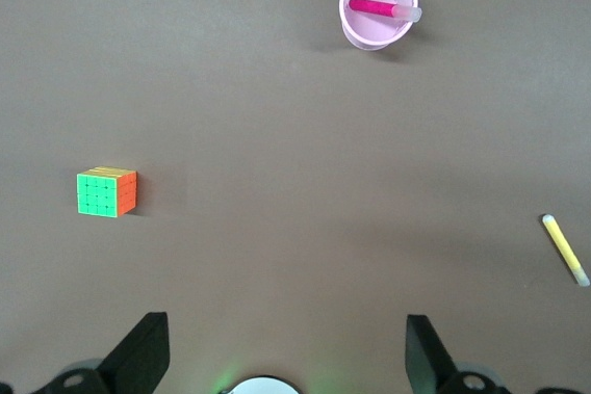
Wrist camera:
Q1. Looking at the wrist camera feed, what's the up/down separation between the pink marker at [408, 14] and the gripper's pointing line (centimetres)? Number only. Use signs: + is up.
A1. 23.2

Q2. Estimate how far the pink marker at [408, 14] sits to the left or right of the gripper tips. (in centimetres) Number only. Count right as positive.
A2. 11.7

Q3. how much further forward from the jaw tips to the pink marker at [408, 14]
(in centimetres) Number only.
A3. 31.0

